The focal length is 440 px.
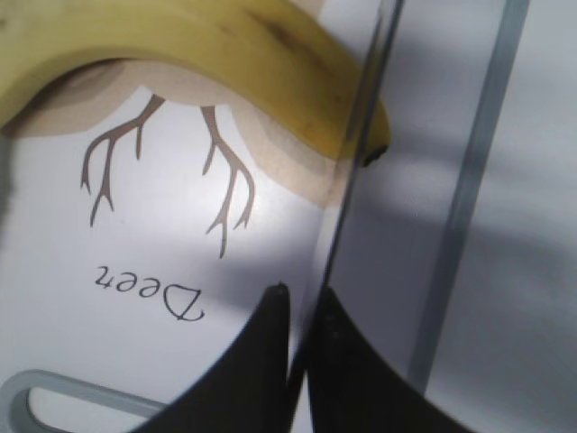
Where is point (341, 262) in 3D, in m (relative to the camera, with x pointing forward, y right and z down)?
(0.173, 0.020, 0.023)

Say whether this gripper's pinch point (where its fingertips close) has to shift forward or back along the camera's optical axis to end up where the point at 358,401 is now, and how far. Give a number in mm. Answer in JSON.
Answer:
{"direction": "back", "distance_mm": 51}

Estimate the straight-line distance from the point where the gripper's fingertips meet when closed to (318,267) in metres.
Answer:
0.05

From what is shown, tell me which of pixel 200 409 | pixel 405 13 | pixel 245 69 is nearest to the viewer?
pixel 200 409

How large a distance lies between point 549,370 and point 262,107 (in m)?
0.15

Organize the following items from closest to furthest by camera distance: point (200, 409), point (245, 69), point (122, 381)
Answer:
point (200, 409) < point (245, 69) < point (122, 381)

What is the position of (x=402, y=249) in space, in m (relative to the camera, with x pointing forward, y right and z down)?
(0.171, 0.043, 0.018)

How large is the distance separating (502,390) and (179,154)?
0.517 feet

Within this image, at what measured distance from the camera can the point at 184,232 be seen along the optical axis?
0.18 m

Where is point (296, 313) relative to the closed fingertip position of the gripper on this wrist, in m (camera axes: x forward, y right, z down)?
(-0.018, -0.001, -0.007)

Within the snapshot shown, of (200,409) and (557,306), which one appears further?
(557,306)

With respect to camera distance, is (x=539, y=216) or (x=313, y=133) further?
(x=539, y=216)

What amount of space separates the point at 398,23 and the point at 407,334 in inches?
4.65

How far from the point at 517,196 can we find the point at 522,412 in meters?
0.09

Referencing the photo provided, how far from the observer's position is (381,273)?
172 millimetres

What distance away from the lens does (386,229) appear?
0.560 feet

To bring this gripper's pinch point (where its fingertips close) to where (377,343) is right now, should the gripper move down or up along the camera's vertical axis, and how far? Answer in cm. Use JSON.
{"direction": "down", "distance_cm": 2.3}

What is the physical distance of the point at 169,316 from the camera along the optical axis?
0.18 m

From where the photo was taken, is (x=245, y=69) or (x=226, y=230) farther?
(x=226, y=230)

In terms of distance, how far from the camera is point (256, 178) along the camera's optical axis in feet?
0.56

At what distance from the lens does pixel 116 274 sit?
18.1 centimetres

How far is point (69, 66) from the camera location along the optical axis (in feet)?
0.51

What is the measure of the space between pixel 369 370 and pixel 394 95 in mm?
115

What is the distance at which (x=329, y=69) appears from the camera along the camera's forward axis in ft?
0.48

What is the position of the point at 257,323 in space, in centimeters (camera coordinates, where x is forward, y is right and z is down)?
(9.6, -0.7, 2.6)

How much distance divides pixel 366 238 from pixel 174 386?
10.0 cm

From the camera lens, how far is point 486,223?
0.17 m
